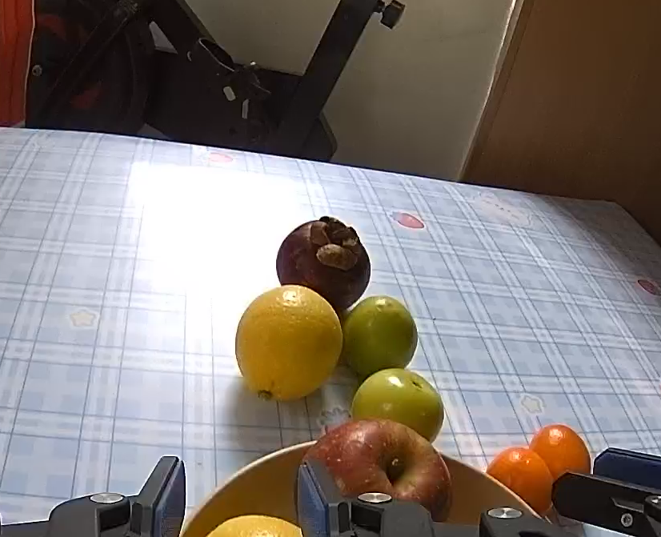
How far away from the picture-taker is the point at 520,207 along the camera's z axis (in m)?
0.620

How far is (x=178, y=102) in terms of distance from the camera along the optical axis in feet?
3.944

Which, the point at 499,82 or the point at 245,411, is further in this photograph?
the point at 499,82

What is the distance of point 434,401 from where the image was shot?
299mm

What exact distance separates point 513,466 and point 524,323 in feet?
0.578

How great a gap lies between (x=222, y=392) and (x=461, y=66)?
1206mm

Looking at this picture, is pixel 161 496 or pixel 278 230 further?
pixel 278 230

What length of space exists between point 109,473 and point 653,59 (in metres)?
0.725

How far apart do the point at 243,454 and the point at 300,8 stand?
1.263 metres

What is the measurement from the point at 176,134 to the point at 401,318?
1032 mm

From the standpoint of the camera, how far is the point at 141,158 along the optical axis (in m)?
0.507

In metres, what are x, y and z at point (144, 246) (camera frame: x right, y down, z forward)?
(-0.129, -0.016, 0.402)

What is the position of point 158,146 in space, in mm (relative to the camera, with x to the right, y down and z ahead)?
(-158, -116, 536)

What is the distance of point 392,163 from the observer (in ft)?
4.922

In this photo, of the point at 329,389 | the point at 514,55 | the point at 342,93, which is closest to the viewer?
the point at 329,389

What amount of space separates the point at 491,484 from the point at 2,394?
25.5cm

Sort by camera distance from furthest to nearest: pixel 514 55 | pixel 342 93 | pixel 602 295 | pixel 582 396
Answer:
pixel 342 93 > pixel 514 55 > pixel 602 295 > pixel 582 396

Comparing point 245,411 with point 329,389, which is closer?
point 245,411

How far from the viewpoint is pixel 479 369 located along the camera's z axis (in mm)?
387

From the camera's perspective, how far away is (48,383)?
286 millimetres

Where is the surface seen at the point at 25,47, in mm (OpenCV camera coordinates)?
(-594, -464, 1036)

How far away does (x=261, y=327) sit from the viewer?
0.298 m

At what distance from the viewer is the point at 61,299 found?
1.116ft
